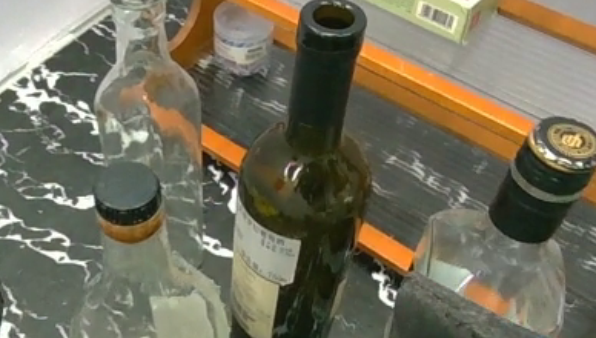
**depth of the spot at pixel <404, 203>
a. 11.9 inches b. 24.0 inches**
b.

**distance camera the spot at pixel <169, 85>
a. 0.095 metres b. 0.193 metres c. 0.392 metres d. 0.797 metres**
c.

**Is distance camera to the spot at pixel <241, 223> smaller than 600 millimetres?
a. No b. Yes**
b.

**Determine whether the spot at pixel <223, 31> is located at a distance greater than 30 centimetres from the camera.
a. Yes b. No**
a.

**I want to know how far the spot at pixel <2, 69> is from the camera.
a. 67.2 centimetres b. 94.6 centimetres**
a.

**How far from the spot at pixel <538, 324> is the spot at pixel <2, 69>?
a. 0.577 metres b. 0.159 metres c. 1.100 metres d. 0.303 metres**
a.

